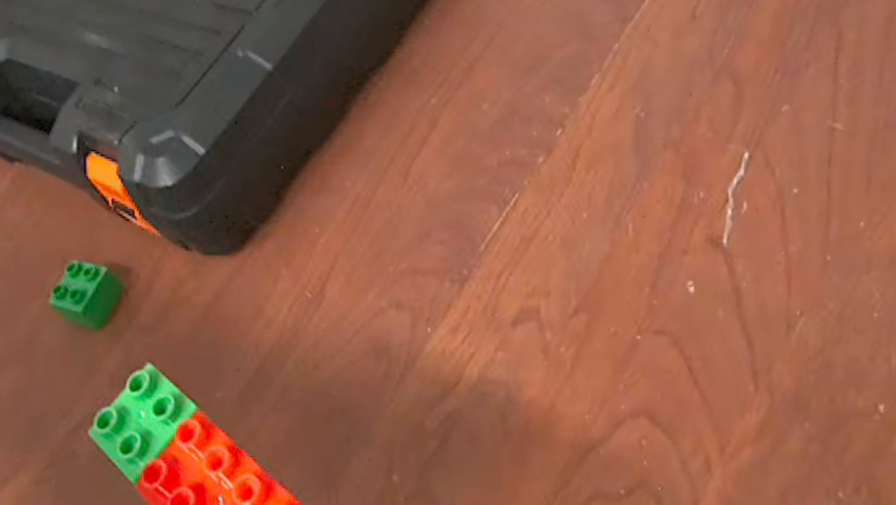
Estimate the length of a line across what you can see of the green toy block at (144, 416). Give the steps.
True span ~ 3.0 cm
Edge pixels: (108, 457), (173, 385)
Span in the image = sqrt((173 - 108)**2 + (457 - 385)**2) = 97 px
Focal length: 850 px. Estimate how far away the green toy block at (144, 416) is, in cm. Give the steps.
Depth = focal length * true span / span in the image = 850 * 3.0 / 97 = 26.3 cm
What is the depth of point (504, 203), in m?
0.446
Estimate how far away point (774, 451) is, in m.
0.333
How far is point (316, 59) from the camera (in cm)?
48.8
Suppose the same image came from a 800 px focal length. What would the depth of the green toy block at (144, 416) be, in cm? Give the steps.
Depth = focal length * true span / span in the image = 800 * 3.0 / 97 = 24.7 cm
